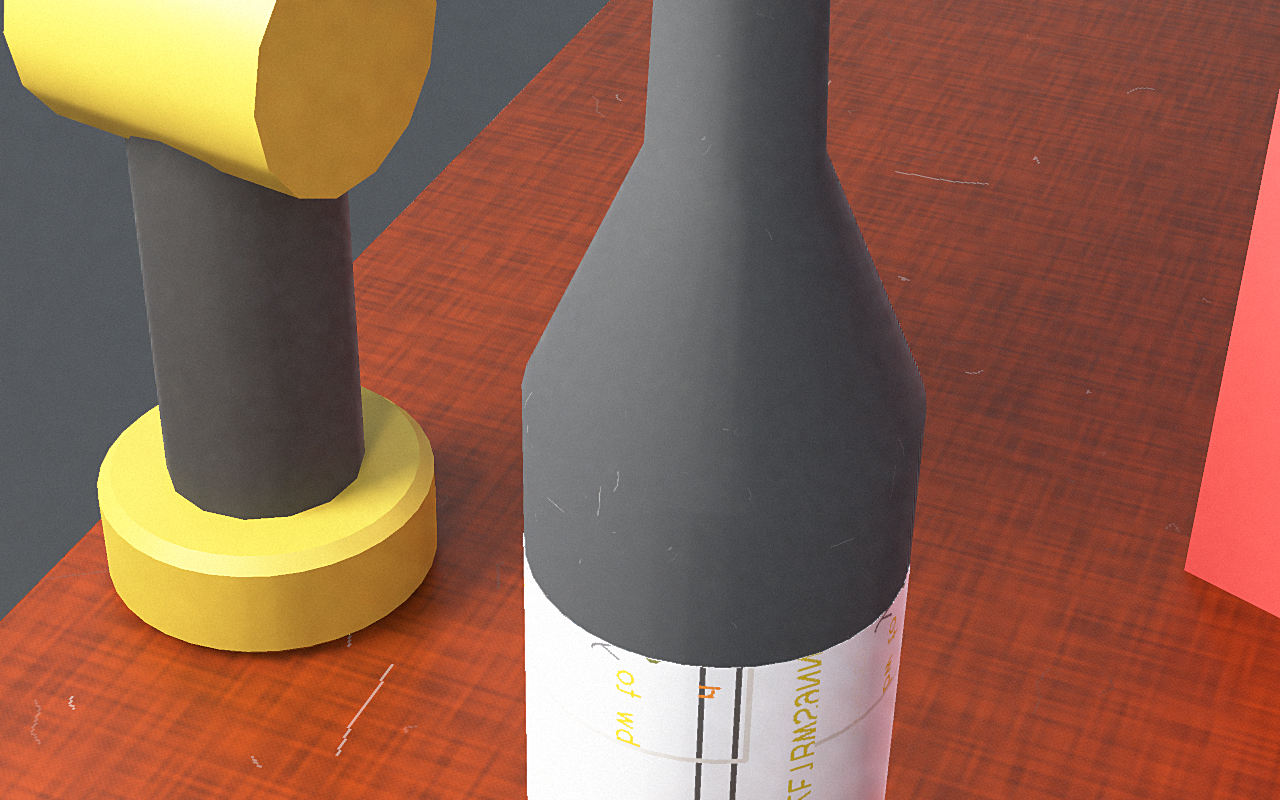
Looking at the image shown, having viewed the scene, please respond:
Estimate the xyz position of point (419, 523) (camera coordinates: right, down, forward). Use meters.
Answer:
(-0.063, 0.035, 0.656)

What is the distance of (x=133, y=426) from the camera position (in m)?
0.675

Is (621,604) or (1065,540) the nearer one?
(621,604)

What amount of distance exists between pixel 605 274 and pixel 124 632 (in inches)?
11.71

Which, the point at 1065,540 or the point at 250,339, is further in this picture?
the point at 1065,540

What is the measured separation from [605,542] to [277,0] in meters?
0.185

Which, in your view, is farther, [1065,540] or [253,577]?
[1065,540]

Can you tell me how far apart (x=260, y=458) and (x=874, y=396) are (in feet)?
0.865

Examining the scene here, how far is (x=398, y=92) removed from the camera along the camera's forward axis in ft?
1.936

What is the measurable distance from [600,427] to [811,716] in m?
0.073

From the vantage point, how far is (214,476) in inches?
24.98

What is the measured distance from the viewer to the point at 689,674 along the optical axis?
424mm

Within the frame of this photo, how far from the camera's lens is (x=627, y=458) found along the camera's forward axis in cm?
40.4

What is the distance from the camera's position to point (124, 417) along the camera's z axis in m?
2.144

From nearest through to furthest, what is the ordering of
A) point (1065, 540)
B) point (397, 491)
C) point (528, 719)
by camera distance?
point (528, 719) → point (397, 491) → point (1065, 540)

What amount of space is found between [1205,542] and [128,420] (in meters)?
1.600

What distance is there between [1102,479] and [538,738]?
1.007 feet

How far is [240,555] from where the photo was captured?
2.059 ft

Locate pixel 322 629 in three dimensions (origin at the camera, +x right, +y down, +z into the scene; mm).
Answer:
(-89, 64, 643)

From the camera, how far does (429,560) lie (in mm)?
671

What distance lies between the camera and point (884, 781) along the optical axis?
0.477 metres

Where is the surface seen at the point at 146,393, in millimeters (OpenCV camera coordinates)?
(-466, -6, 2176)

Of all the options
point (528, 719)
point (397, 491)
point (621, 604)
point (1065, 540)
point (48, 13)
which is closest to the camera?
point (621, 604)
